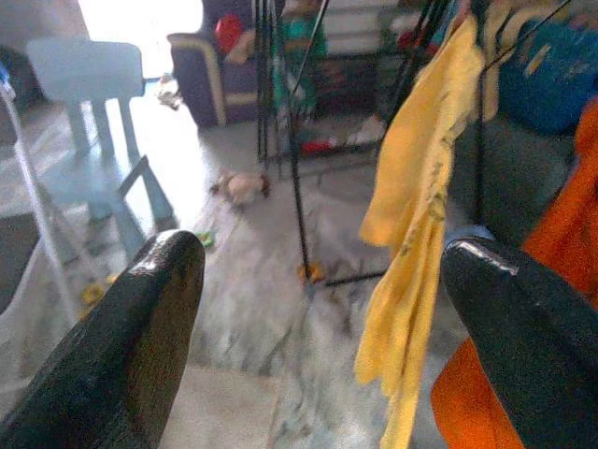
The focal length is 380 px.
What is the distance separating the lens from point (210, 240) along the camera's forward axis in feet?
4.286

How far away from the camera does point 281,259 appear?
1.226m

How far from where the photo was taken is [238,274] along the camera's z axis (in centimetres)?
117.9

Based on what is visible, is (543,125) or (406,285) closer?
(406,285)

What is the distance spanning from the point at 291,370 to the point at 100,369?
3.070 ft

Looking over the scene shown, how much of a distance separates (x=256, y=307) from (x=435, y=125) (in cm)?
81.0

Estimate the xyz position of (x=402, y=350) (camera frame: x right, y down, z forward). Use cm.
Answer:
(11.1, 14.5, 43.3)

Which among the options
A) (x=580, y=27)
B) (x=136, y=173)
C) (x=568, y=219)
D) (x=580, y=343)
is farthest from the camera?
(x=136, y=173)

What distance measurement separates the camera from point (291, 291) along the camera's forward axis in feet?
3.676

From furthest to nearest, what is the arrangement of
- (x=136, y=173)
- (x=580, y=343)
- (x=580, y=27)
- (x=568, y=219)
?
(x=136, y=173)
(x=580, y=27)
(x=568, y=219)
(x=580, y=343)

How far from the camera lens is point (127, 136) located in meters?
1.255

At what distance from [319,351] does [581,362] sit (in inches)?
37.66

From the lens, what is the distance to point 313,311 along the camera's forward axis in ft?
3.476

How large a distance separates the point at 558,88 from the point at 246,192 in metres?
0.979

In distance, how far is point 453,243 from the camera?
0.327 ft

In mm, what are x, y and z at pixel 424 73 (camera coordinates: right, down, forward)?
(137, -168, 436)

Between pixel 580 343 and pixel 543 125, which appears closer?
pixel 580 343

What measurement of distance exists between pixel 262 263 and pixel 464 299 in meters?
1.142

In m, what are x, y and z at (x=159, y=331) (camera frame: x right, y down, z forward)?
(-0.027, 0.020, 0.070)

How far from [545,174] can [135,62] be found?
1158 millimetres

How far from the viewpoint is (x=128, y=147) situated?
1269mm

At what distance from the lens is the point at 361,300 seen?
3.568 feet

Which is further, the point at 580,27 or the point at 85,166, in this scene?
the point at 85,166
